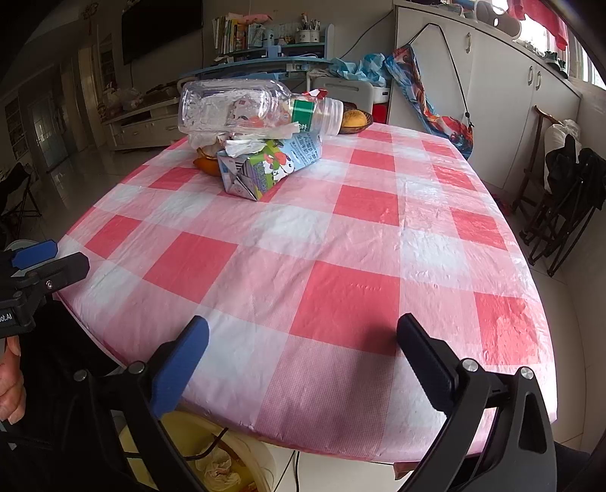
Could you check if the surface at column 367, row 441 is closer to the camera than 2 in? (yes/no) -> no
What's the distance between the surface at column 375, row 176 and the surface at column 444, row 243? Report lengths in inches. -> 5 in
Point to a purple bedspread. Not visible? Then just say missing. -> missing
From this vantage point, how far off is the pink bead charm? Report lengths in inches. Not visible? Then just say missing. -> missing
